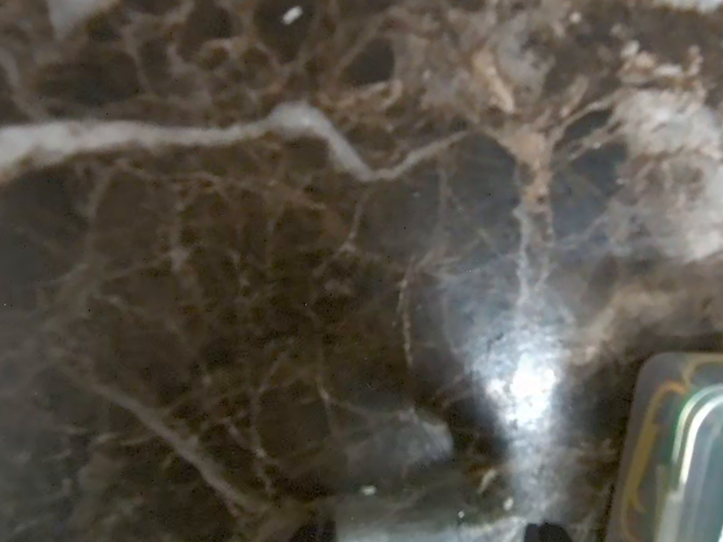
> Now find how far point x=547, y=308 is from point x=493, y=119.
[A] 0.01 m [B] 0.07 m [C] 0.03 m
C
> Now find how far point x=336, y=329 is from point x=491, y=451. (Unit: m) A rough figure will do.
0.03 m
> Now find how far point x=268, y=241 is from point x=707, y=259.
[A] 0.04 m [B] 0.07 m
B
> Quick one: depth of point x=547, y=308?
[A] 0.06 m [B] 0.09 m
B
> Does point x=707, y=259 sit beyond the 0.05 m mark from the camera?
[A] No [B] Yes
B
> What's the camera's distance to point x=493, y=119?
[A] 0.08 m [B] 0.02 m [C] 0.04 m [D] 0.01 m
A
